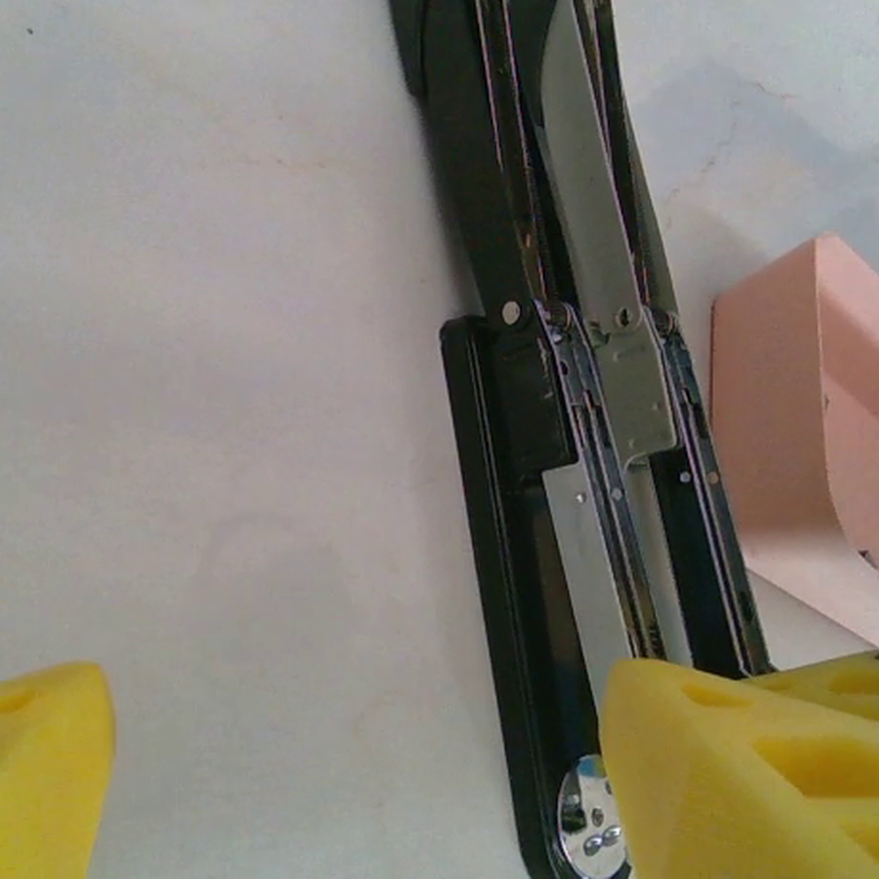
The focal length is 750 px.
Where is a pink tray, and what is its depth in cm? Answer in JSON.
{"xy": [803, 383], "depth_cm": 24.7}
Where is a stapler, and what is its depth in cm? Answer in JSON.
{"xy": [574, 440], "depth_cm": 18.4}
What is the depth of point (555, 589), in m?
0.185
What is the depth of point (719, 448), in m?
0.270
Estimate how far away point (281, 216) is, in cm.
19.0
